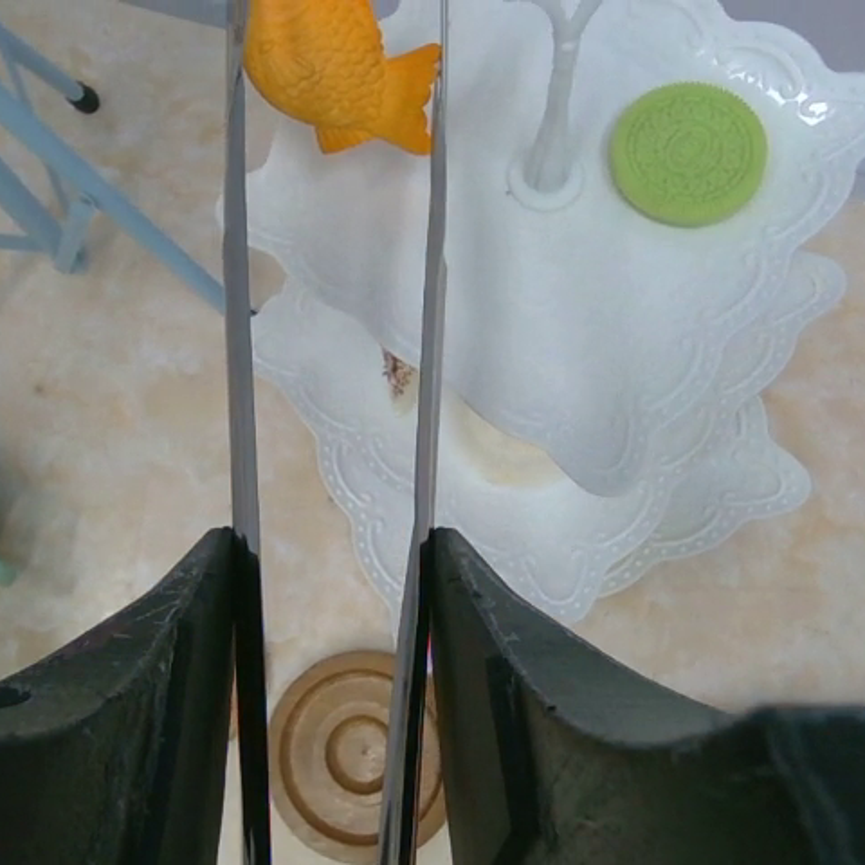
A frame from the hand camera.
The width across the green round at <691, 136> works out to 0.043 m.
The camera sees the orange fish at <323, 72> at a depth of 0.195 m.
